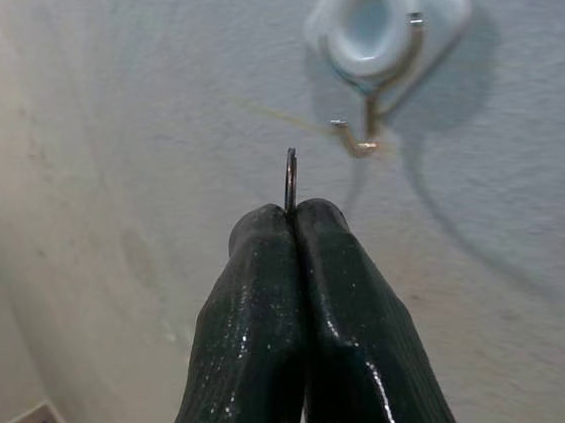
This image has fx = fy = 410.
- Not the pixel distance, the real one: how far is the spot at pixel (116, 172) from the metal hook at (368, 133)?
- 23.7 cm
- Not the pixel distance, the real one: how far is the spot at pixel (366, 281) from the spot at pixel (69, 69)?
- 33.4 cm
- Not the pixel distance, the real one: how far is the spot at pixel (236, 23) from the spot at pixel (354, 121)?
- 7.0 cm
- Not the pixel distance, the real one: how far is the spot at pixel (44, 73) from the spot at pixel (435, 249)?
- 37.4 cm
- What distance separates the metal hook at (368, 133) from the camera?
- 14.5 cm
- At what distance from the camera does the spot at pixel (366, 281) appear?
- 6.7 cm
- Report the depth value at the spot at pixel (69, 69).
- 31.6 cm
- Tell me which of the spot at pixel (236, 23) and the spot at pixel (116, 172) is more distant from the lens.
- the spot at pixel (116, 172)
